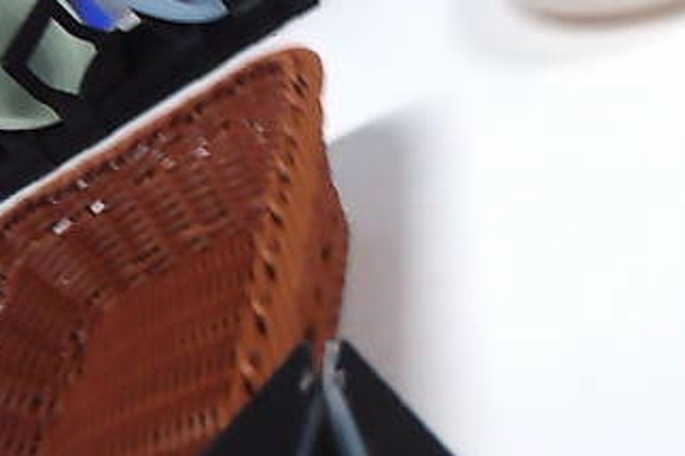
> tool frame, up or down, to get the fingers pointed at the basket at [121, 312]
Move the gripper down.
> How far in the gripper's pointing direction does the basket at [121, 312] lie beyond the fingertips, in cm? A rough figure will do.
Estimated 26 centimetres.
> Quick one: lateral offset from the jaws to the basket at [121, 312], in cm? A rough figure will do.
About 9 centimetres left.
